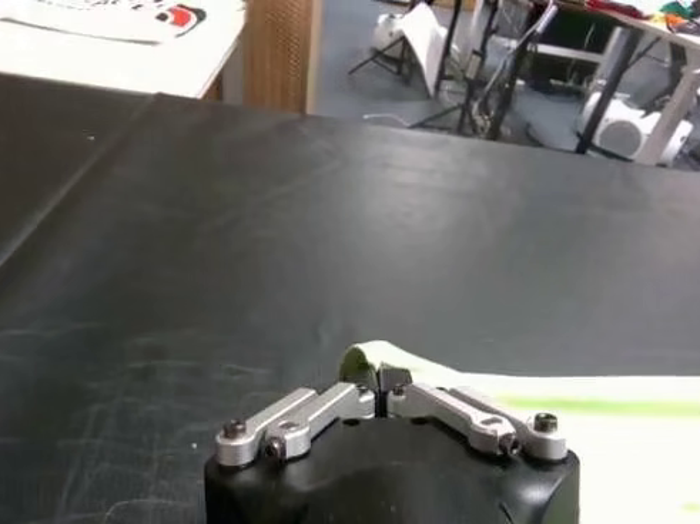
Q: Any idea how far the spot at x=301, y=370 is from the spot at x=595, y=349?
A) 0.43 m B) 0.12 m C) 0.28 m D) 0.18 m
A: D
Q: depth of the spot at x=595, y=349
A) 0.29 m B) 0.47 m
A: A
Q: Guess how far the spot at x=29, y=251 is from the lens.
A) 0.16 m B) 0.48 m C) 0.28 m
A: C
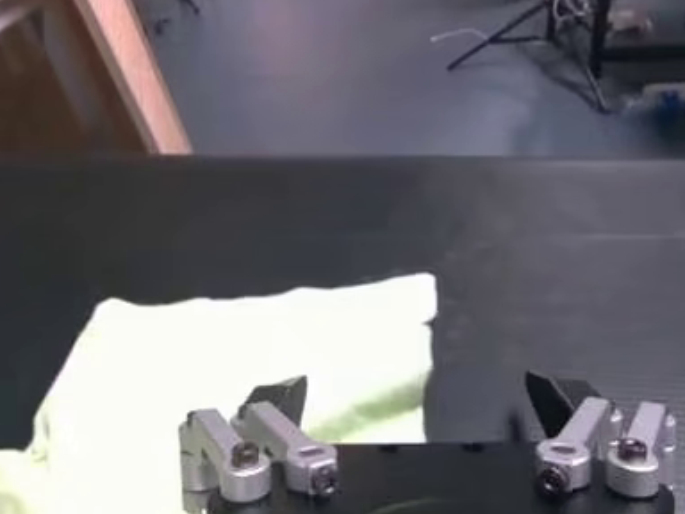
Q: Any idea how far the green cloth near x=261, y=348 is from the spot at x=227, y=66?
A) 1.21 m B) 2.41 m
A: B
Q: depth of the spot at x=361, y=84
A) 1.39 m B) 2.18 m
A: B
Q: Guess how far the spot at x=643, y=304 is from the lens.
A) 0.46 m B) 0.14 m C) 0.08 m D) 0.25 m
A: D
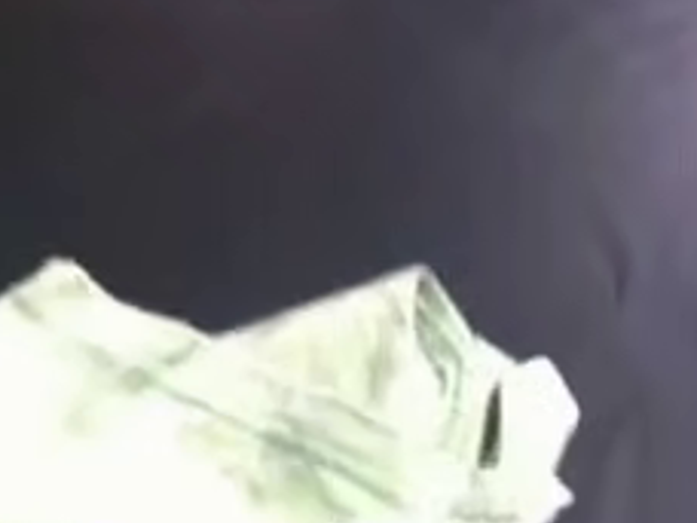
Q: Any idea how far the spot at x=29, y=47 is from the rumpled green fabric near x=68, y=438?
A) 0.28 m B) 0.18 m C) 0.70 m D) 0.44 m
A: A
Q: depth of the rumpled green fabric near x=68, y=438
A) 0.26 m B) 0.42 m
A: A
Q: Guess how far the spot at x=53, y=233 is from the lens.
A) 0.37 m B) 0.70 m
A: A
